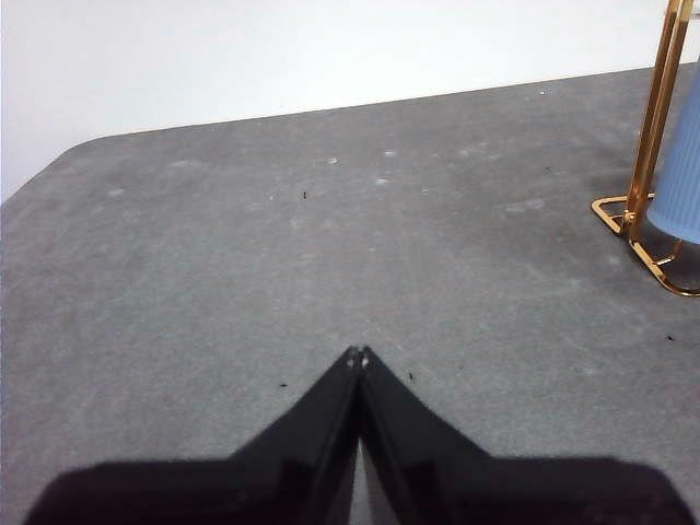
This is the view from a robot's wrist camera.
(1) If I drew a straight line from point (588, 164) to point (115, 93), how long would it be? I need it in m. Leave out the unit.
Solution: 0.592
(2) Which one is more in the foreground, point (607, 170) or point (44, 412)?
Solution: point (44, 412)
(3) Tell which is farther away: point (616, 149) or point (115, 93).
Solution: point (115, 93)
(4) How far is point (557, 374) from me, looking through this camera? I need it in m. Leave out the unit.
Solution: 0.264
